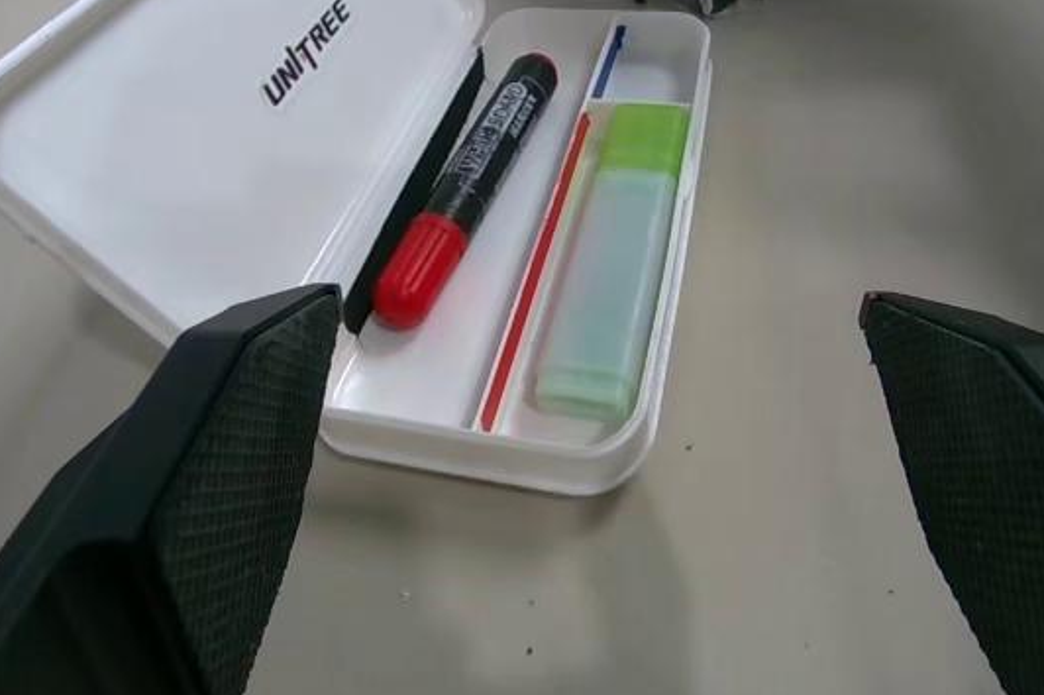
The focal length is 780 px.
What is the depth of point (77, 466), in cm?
6.3
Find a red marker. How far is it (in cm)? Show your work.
Location: (462, 197)
Endpoints: (441, 177), (488, 205)
Apparent span = √((488 − 441)² + (205 − 177)²) = 55 px
Physical span ≈ 1.7 cm
Distance = focal length × physical span ÷ apparent span = 780 × 1.7 ÷ 55 = 24.1 cm
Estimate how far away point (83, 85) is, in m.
0.157
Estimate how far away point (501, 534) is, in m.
0.177
